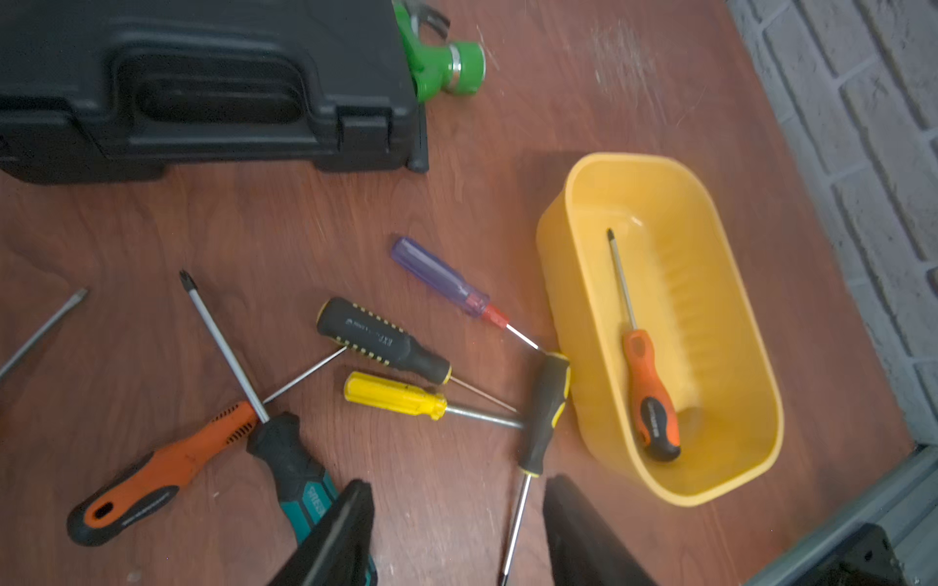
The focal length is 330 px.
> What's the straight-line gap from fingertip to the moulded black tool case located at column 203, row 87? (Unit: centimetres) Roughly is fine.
Approximately 26 centimetres.
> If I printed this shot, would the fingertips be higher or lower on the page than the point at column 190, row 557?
The fingertips are higher in the shot.
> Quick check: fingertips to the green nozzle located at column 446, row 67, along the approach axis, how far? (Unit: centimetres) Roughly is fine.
The green nozzle located at column 446, row 67: 27 centimetres.
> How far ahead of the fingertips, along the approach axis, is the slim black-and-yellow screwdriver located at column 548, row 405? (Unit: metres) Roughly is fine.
Still 0.12 metres.
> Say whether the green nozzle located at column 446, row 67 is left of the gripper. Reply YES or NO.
YES
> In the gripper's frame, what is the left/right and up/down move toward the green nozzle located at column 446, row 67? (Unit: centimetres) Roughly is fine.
It's 1 centimetre left and 13 centimetres up in the gripper's frame.
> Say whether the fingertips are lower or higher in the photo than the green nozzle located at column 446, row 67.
In the photo, the fingertips appear lower than the green nozzle located at column 446, row 67.
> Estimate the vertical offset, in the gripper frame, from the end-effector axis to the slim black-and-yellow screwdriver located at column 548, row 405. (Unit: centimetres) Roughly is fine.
Shift 8 centimetres down.
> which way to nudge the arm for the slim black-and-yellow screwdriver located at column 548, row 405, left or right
Looks like right.
